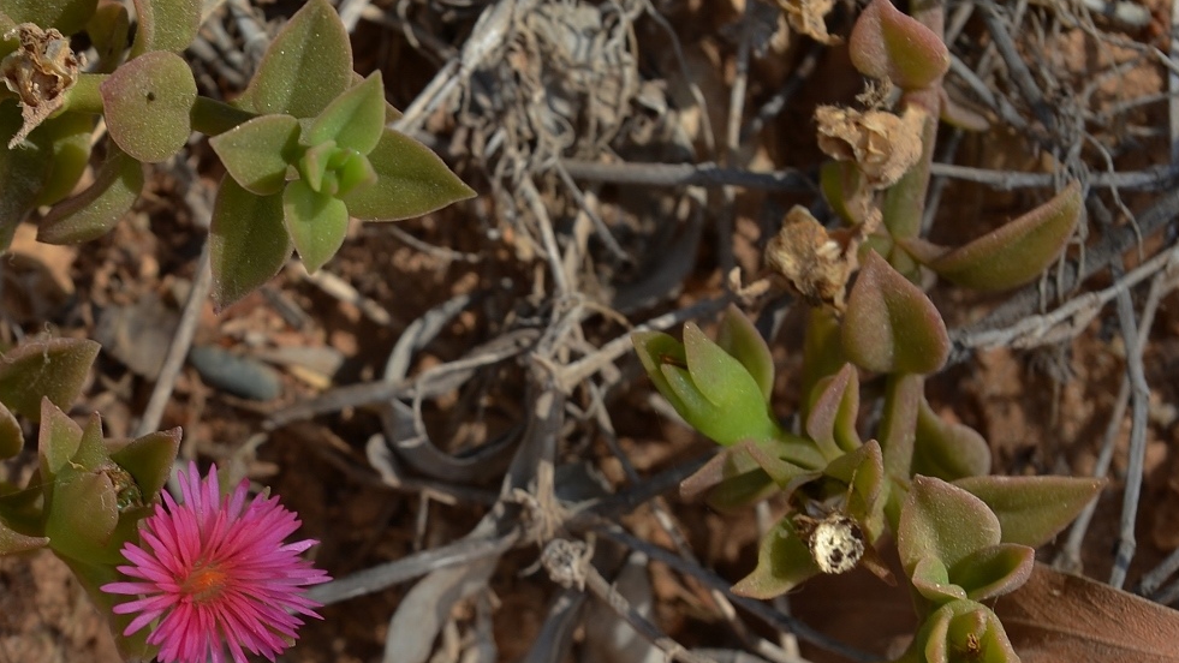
How far off is the pink flower at <218, 577> from whoever took this picture?
A) 26 mm B) 271 mm C) 57 mm D) 124 mm
D)

The pink flower at <218, 577> — how wide is it in reality?
A) 14 mm B) 24 mm C) 79 mm D) 44 mm
A)

From where this photo was taken, how far away is the green succulent leaf at <1008, 248>?
A) 139 mm B) 64 mm
A)

